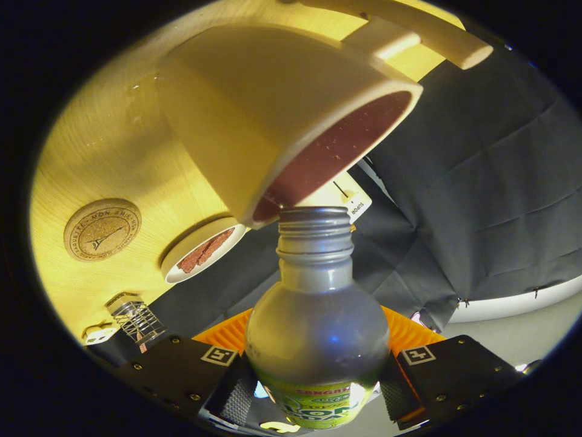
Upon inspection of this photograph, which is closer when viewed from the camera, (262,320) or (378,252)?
(262,320)

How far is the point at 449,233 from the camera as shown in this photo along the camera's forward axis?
2.660 ft

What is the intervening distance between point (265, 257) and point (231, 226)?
14.99 inches

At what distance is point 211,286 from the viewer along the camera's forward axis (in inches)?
23.10

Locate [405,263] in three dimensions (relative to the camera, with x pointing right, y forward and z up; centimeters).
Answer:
(57.5, 86.2, -25.9)

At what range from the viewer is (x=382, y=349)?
0.06 m

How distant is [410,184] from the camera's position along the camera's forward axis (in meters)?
0.84

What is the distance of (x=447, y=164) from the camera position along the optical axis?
62.4 cm

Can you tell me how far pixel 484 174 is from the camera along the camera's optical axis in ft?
1.65

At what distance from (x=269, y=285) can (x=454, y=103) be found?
3.344ft

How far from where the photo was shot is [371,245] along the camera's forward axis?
2.696 feet

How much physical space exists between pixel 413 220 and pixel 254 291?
89.5cm

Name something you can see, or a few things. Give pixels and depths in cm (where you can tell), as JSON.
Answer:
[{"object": "clear plastic bottle", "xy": [316, 315]}, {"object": "round cork coaster", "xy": [102, 229]}, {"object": "wooden table", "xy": [108, 134]}, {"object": "small ribbed glass jar", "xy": [136, 316]}, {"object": "small white dish", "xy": [202, 250], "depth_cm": 35.3}, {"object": "cream cup", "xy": [266, 109]}]

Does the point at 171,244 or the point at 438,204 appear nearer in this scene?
the point at 171,244

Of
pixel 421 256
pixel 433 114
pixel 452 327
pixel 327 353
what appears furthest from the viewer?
pixel 452 327

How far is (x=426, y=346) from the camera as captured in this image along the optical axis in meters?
0.05

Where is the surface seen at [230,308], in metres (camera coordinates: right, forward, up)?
(-0.213, 0.581, -0.337)

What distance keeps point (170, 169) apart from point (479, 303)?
2.42m
